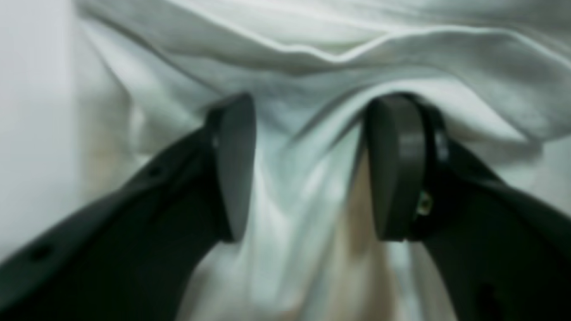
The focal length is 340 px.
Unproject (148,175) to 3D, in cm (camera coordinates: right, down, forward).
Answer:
(-3.2, 0.3, 8.5)

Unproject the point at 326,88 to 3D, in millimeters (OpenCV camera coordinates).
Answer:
(14, -25, 114)

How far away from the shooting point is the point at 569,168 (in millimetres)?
136

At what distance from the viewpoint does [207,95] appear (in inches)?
4.88

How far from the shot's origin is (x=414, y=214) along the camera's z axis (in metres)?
0.089

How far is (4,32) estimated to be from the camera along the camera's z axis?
150mm

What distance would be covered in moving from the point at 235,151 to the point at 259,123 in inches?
0.94

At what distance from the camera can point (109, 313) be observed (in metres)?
0.068

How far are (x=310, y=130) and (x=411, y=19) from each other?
0.051 metres

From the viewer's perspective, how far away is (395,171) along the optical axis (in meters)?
0.085

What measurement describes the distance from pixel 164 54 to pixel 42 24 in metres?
0.065

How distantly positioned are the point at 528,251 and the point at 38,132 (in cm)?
18.3

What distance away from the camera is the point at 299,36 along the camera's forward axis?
11.0 centimetres

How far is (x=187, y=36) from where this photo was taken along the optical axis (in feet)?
0.375

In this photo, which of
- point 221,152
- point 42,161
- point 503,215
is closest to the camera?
point 503,215

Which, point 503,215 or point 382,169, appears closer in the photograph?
point 503,215

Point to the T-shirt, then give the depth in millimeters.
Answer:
[352, 0], 111 millimeters

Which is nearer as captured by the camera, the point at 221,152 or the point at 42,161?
the point at 221,152
